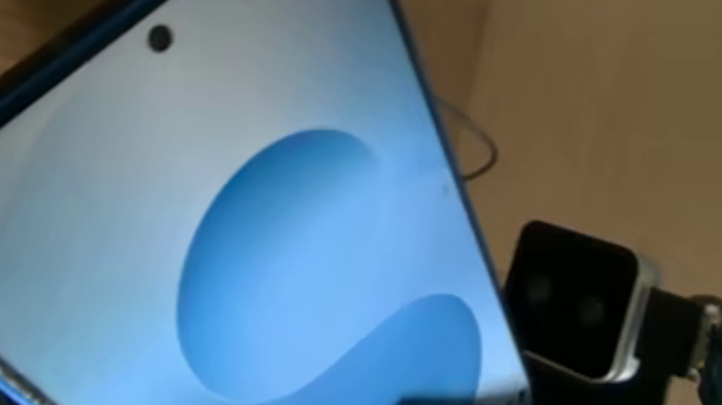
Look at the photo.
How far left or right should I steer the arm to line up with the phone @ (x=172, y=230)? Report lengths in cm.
Left 2.5 cm
